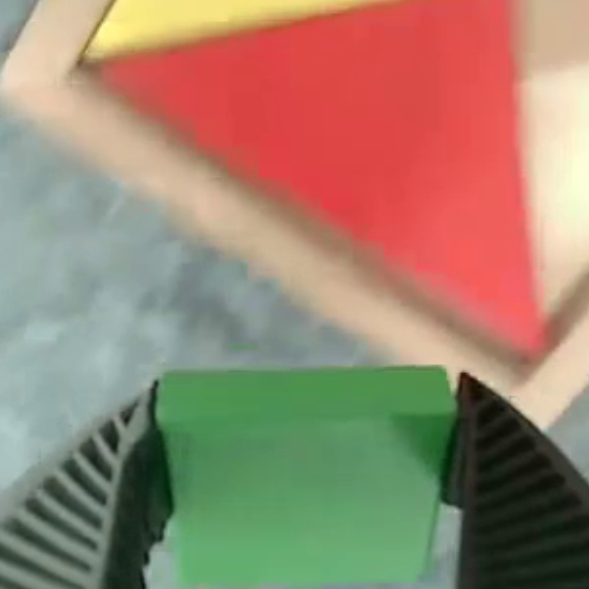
Side to side, the width of the green square @ <301, 488> is about 3.8cm.
In this photo, of the green square @ <301, 488> and the wooden tray @ <235, 225>, the one closer to the camera is the green square.
The picture puts the red triangle @ <389, 127> at a depth of 15.3cm.
